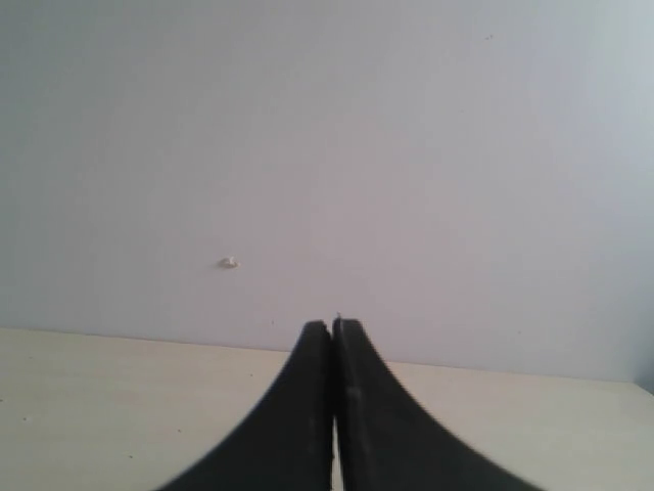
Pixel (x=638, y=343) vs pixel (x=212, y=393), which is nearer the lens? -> pixel (x=212, y=393)
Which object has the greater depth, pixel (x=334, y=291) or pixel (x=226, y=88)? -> pixel (x=334, y=291)
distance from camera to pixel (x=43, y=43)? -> ~54.4 cm
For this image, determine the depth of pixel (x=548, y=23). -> ~73.4 cm
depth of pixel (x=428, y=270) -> ~79.7 cm
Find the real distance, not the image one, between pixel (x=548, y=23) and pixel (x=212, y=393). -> ~68.4 cm
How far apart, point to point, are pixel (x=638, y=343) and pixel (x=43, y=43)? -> ~108.7 cm
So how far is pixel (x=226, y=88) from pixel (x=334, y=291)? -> ~32.8 cm
